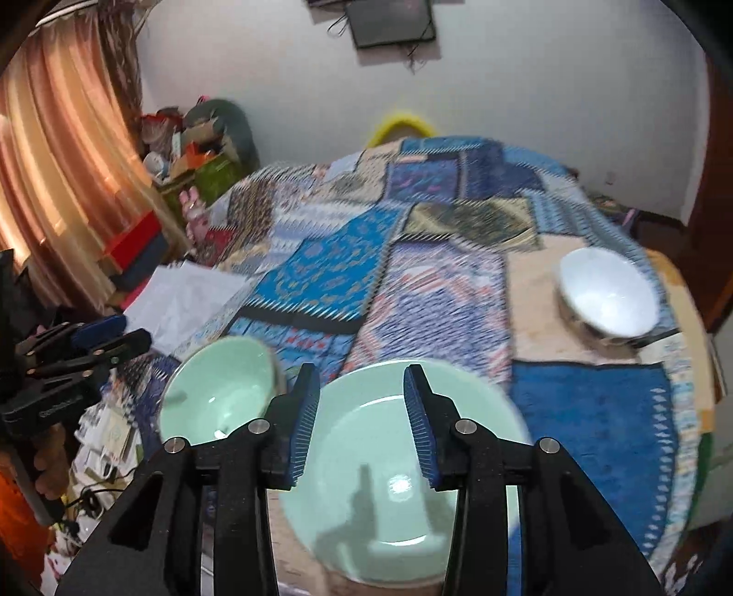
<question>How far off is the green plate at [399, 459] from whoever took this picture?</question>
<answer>Roughly 20.3 centimeters</answer>
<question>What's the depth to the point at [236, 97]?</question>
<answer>Roughly 127.4 centimeters</answer>
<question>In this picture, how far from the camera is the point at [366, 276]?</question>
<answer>Roughly 40.4 centimeters</answer>
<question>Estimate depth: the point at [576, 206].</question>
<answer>Roughly 47.0 centimeters</answer>
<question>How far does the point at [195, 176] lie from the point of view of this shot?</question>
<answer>Roughly 121.6 centimeters</answer>
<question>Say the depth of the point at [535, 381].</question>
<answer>Roughly 22.8 centimeters</answer>
